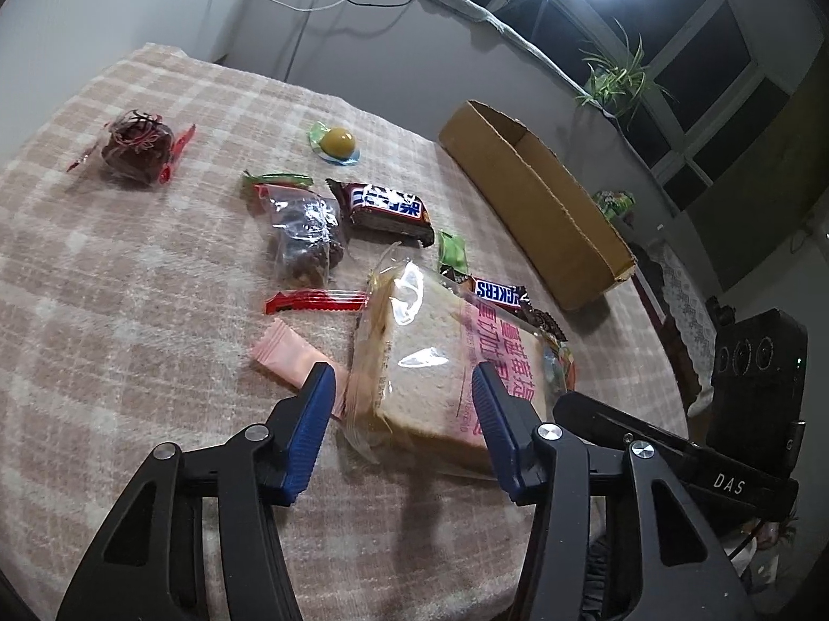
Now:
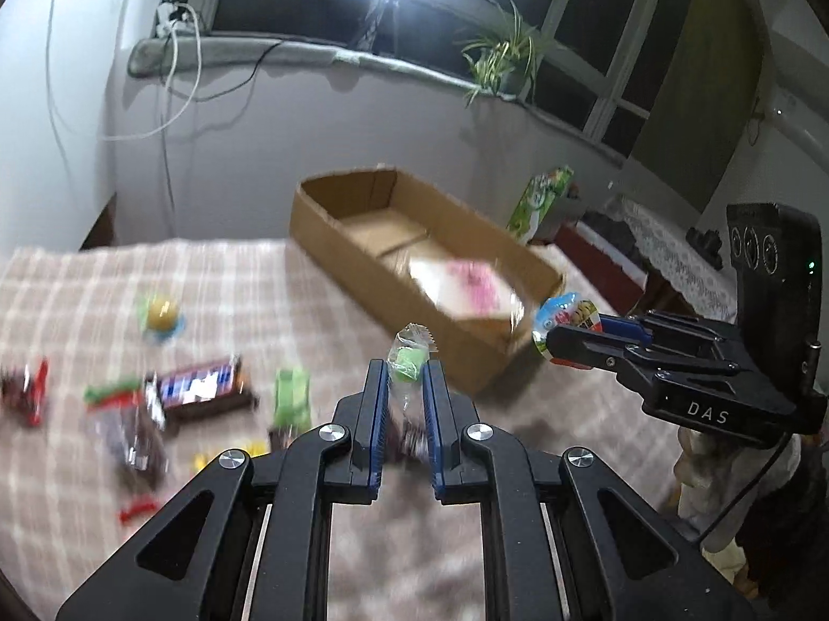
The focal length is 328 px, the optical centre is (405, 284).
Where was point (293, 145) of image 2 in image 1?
[417, 77]
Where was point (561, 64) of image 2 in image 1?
[651, 107]
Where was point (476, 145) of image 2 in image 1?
[566, 143]
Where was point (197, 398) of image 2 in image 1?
[391, 209]
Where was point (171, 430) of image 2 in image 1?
[341, 236]
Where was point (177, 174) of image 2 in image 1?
[298, 60]
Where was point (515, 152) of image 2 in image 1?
[595, 163]
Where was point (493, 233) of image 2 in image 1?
[591, 208]
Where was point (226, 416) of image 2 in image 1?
[396, 244]
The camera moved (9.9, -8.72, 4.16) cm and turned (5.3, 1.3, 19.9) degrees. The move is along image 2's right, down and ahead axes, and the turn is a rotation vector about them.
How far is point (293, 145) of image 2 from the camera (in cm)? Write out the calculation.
In image 1: (417, 77)
Lens distortion: too large to triangulate
Depth: about 61.0 cm
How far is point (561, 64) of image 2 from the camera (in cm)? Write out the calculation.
In image 1: (651, 107)
Lens distortion: too large to triangulate
Depth: about 137.6 cm
